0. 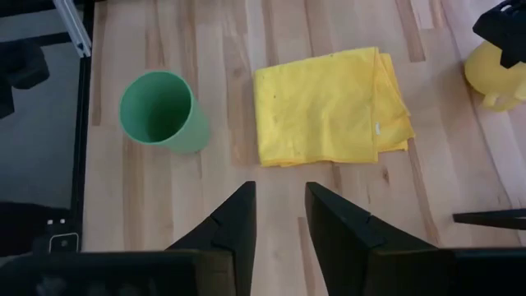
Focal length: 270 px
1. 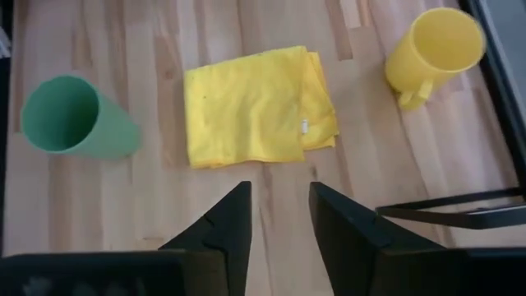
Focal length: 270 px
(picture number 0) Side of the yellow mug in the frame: right.
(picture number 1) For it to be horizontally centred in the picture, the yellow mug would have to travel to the left.
